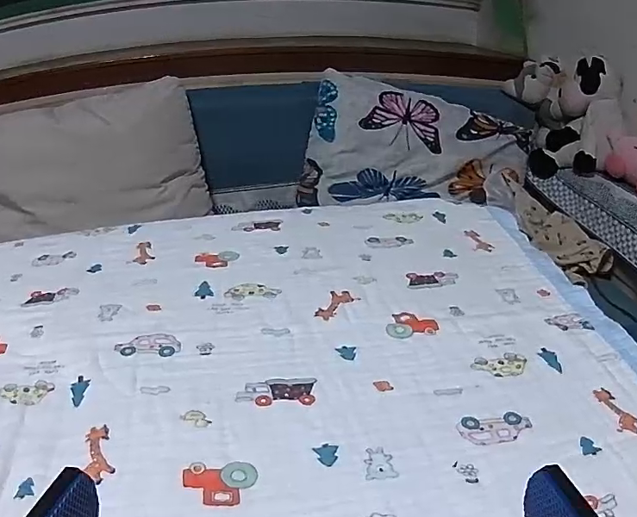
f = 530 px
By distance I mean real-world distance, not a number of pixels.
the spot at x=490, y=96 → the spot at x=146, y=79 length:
4 feet
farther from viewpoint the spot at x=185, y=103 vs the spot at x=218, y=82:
the spot at x=218, y=82
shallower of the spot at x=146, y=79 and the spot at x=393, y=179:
the spot at x=393, y=179
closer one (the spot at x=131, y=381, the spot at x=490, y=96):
the spot at x=131, y=381
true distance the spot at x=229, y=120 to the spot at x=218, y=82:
1 foot
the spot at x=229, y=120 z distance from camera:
5 feet
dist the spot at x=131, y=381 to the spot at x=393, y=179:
4 feet
